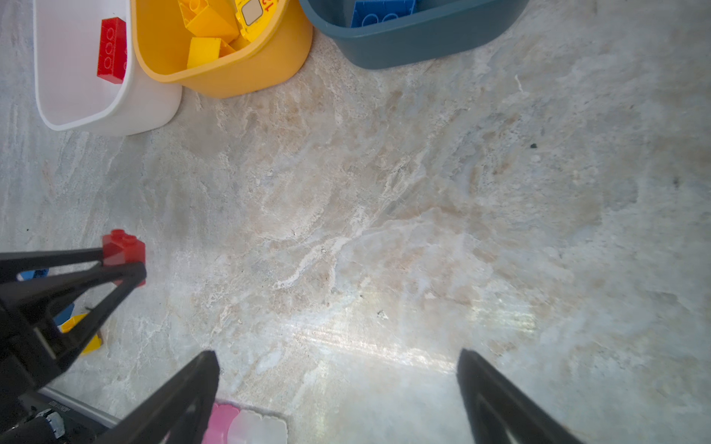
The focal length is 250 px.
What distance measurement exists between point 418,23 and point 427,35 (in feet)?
0.06

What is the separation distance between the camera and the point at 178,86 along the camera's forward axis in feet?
0.89

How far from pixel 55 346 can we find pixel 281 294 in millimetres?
156

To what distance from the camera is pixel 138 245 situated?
20.2 cm

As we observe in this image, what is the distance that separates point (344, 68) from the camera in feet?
0.75

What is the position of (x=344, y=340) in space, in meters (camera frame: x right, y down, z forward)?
(-0.011, 0.101, 0.229)

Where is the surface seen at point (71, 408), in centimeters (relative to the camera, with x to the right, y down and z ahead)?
(-41.2, 25.4, 33.5)

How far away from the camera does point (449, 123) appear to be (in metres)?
0.21

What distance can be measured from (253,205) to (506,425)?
0.25m

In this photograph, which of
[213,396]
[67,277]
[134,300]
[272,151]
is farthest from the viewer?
[134,300]

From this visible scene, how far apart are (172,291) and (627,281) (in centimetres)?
41.1

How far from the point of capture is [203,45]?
0.23m

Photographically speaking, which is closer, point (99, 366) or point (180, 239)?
point (180, 239)

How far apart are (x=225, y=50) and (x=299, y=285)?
22.3 cm

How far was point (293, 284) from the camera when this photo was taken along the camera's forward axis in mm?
243

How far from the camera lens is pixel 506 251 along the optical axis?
19.5 cm

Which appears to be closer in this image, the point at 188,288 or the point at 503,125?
the point at 503,125

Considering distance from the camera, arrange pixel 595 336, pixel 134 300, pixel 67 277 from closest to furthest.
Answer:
pixel 67 277
pixel 595 336
pixel 134 300

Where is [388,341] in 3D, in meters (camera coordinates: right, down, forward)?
(0.027, 0.096, 0.218)

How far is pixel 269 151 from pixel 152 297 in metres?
0.23

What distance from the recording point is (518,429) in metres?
0.07

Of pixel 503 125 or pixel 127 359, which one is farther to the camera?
pixel 127 359

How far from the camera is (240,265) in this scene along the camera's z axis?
0.853ft
